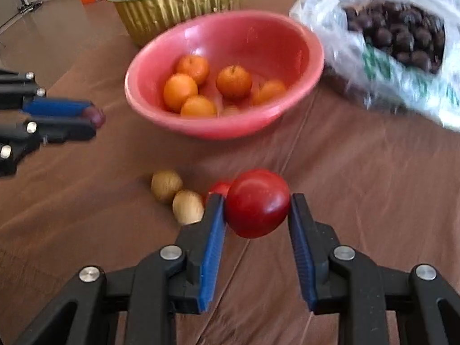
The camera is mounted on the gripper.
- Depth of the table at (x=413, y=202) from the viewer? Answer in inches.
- 7.6 in.
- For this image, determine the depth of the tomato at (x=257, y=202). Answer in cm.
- 10.7 cm or so.
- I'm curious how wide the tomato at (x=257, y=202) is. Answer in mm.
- roughly 27 mm
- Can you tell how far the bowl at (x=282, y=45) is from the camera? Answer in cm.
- Depth: 29.7 cm.
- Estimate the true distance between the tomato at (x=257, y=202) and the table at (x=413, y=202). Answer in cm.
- ~15.6 cm
